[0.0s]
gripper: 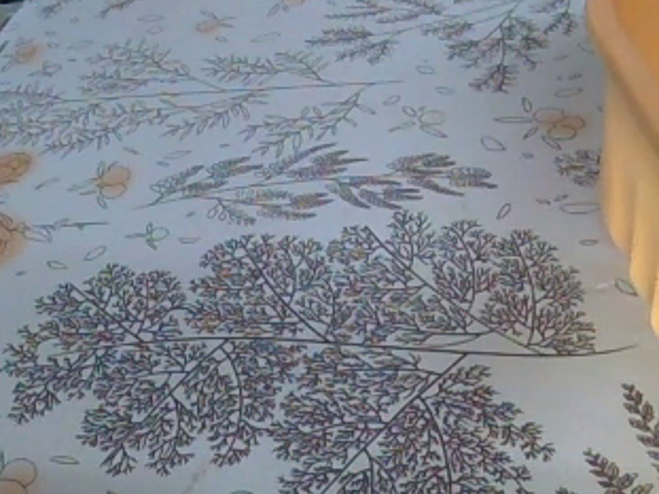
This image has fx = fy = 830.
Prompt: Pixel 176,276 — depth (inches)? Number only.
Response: 9.4

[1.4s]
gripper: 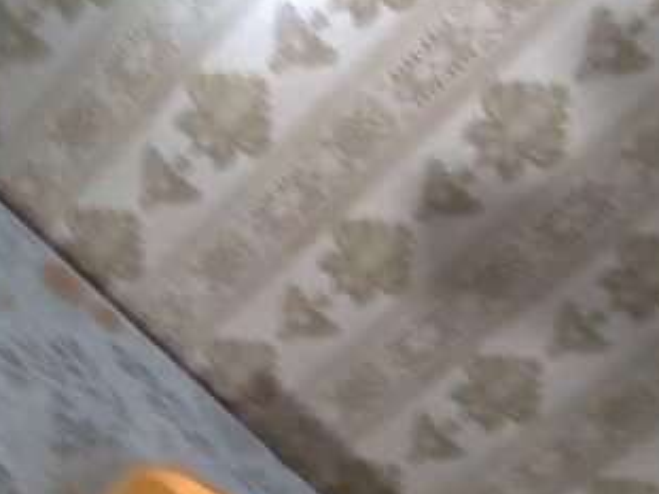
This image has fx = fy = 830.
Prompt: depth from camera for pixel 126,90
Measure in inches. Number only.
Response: 22.3

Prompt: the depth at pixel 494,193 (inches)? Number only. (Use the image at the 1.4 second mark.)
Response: 22.6

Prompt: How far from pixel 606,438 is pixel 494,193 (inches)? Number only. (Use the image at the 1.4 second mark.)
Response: 8.3

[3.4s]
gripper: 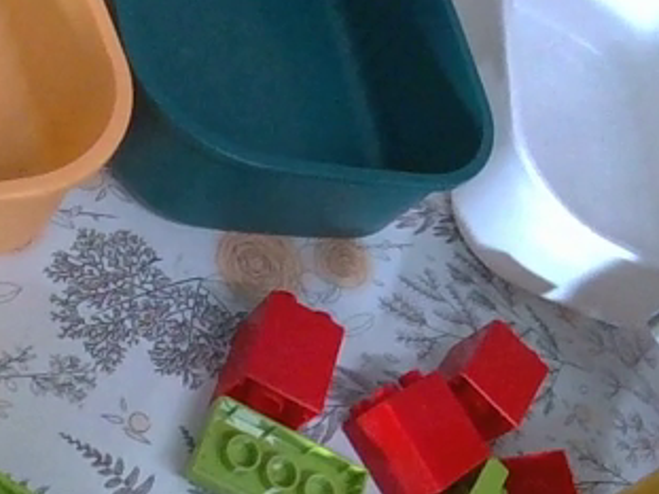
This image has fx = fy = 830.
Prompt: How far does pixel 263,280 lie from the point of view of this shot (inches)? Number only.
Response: 13.4

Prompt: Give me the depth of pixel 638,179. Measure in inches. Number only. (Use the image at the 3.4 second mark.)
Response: 20.2

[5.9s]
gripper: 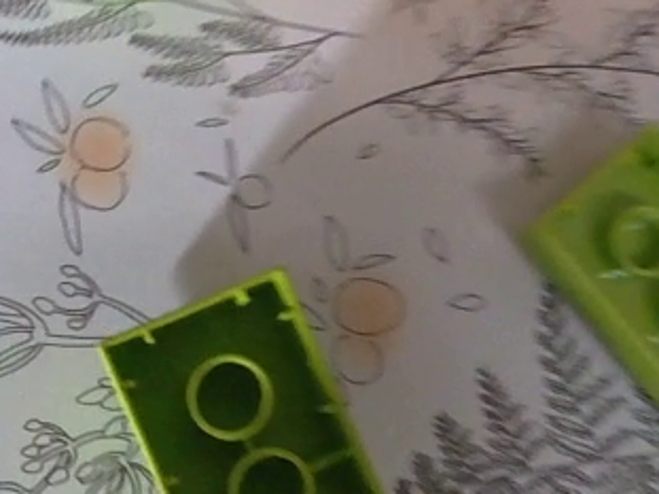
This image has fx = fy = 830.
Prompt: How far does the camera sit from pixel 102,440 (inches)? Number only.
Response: 5.6

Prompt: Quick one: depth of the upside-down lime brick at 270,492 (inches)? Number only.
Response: 5.1

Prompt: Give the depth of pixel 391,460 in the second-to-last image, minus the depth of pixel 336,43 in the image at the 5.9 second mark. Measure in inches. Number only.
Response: 5.7

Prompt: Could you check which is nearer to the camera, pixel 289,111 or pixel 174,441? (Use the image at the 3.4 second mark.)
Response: pixel 174,441

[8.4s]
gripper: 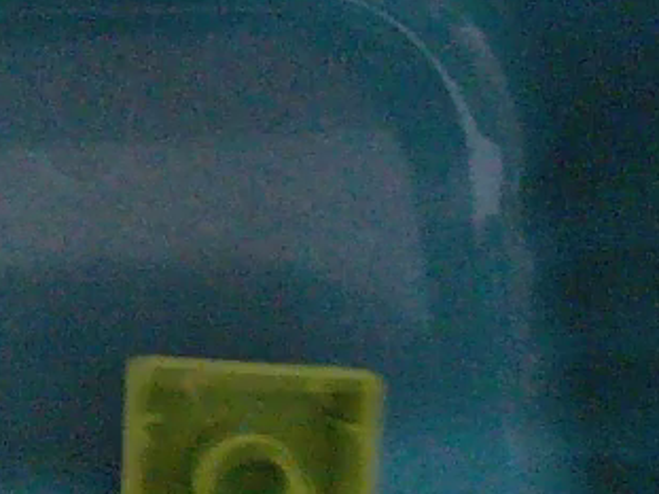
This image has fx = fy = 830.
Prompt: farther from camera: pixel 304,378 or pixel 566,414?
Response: pixel 566,414

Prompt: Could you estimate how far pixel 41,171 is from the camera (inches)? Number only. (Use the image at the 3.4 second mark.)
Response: 12.0

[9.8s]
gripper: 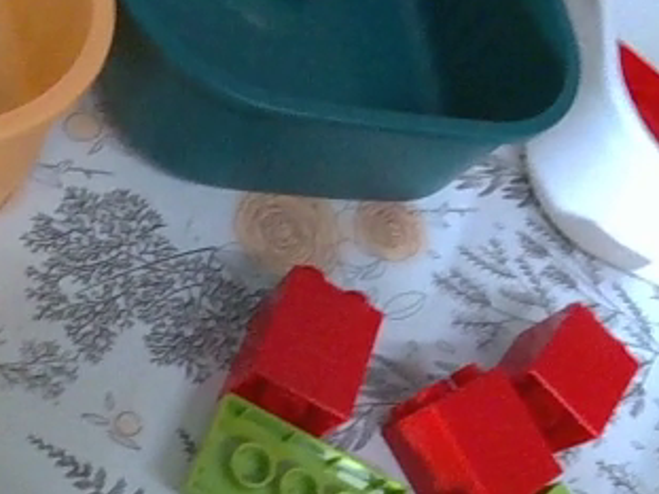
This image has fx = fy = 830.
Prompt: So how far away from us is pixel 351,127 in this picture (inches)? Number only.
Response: 9.3

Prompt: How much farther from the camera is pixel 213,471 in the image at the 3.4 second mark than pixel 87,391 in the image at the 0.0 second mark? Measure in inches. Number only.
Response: 2.6

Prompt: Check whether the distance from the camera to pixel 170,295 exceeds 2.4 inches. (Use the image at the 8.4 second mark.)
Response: Yes.

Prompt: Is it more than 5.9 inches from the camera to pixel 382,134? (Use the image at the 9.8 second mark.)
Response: Yes.

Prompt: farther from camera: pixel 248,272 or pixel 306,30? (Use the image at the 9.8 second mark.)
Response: pixel 306,30

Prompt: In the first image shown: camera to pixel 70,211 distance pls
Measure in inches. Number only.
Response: 10.5

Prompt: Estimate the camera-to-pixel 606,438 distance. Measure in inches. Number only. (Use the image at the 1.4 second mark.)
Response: 24.7

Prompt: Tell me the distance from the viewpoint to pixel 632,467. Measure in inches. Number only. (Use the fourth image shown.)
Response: 6.3

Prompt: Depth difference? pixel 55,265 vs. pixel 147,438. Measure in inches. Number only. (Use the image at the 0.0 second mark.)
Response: 1.9

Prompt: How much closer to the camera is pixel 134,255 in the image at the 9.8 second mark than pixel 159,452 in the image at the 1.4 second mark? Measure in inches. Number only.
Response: 10.3

